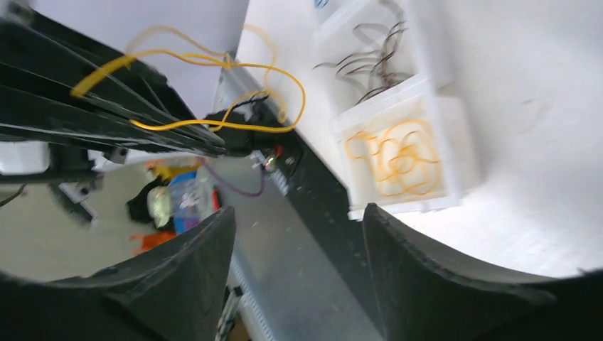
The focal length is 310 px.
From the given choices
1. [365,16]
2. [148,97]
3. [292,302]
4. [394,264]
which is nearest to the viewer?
[394,264]

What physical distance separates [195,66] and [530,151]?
0.765 metres

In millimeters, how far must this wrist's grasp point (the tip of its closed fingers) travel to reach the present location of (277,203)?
521

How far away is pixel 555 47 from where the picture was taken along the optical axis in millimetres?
274

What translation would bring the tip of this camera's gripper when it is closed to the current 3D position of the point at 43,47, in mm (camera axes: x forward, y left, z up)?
(13, 134, 82)

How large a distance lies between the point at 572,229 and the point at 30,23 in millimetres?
433

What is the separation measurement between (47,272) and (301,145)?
2.840 meters

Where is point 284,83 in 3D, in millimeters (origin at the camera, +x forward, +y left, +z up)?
(611, 29, 173)

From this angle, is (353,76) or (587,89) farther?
(353,76)

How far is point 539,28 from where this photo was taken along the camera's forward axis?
0.923ft

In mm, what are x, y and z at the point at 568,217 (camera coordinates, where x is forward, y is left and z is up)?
(276, -248, -45)

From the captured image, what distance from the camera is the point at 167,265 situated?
0.253 feet

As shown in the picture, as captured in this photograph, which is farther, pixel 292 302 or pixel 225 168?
pixel 225 168

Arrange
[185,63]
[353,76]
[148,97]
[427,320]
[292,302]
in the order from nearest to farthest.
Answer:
[427,320] < [148,97] < [353,76] < [292,302] < [185,63]

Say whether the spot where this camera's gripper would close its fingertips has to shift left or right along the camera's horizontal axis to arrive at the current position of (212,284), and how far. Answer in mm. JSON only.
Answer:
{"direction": "left", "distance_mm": 30}

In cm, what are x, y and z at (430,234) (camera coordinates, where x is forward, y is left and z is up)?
(38.6, -16.8, -8.2)

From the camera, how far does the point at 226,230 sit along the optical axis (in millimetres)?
128

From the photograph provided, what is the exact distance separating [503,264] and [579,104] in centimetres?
17.1

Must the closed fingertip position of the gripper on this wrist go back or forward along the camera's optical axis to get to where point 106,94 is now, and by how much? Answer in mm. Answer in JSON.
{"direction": "forward", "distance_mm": 30}

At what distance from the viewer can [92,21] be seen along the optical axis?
2.073 feet

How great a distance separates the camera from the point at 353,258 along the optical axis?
0.498 meters

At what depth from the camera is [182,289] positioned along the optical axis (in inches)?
3.24

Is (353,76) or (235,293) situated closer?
(353,76)

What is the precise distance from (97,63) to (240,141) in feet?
1.427

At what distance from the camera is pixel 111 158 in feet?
0.763

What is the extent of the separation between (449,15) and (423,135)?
13.8cm

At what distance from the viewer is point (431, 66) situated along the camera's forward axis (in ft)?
1.001
